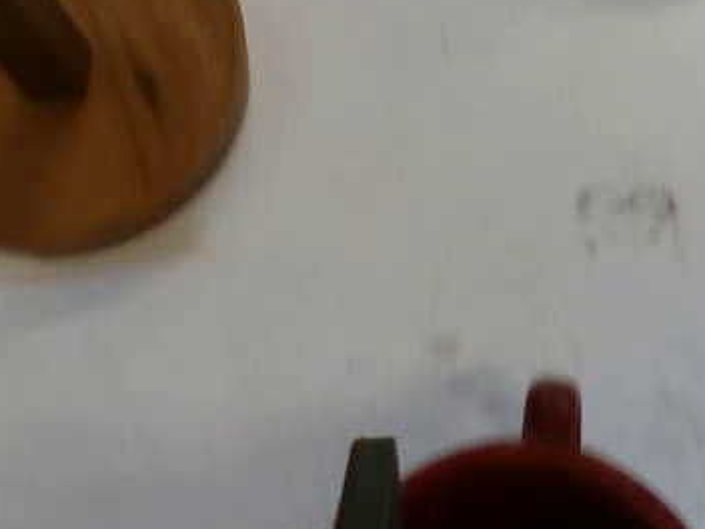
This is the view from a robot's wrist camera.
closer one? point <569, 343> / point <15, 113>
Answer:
point <569, 343>
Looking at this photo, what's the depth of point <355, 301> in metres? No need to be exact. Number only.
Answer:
0.43
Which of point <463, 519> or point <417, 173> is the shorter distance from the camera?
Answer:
point <463, 519>
